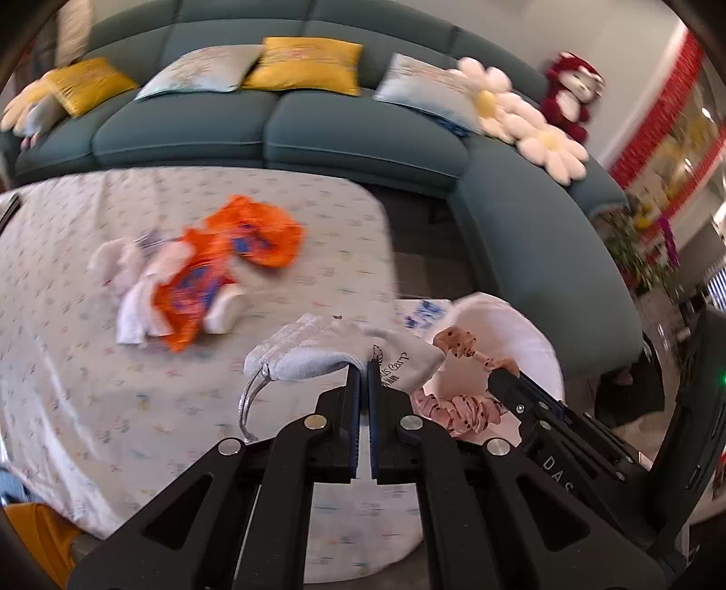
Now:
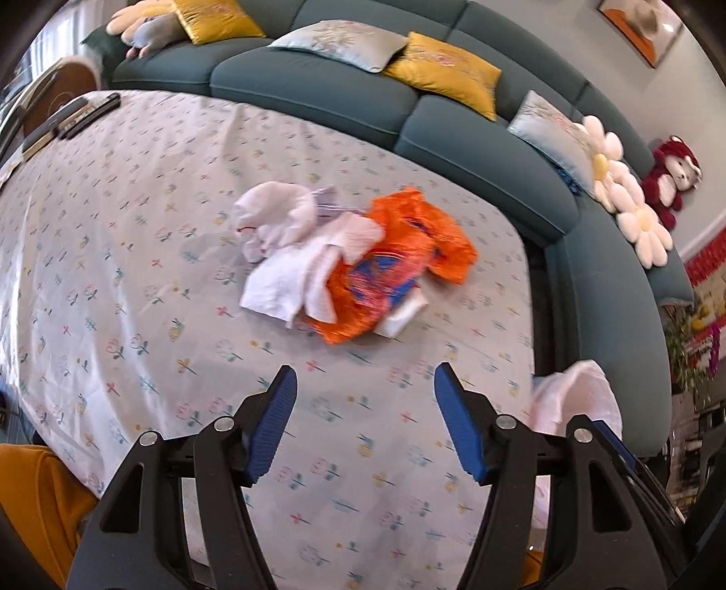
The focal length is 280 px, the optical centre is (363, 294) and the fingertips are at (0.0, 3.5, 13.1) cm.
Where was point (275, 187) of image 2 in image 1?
[108, 246]
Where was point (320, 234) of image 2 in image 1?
[147, 269]
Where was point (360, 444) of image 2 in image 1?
[219, 430]
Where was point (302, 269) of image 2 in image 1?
[136, 300]
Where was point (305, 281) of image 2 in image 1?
[138, 309]
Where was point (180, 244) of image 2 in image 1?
[77, 310]
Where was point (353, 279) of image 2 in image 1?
[175, 295]
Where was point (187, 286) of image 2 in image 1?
[86, 339]
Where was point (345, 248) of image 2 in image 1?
[160, 273]
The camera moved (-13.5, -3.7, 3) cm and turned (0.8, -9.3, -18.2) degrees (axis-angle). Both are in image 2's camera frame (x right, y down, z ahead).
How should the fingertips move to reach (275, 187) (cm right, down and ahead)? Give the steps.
Match in image 1: (108, 246)
Lens distortion: too large to triangulate
Estimated depth ≈ 21.1 cm
Right of the camera ≈ -7.3 cm
Down from the camera ≈ -8.8 cm
Offset = (right, down, depth) - fingertips = (-7.3, -8.8, 21.1) - (0.0, 3.5, 13.1) = (-7.3, -12.3, 8.0) cm
Between the fingers? no
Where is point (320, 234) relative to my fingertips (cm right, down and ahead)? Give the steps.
Match in image 1: (147, 269)
Lens distortion: too large to triangulate
Estimated depth ≈ 23.1 cm
Right of the camera ≈ -3.7 cm
Down from the camera ≈ -5.1 cm
Offset = (right, down, depth) - fingertips = (-3.7, -5.1, 23.1) - (0.0, 3.5, 13.1) = (-3.7, -8.6, 10.0) cm
Between the fingers? no
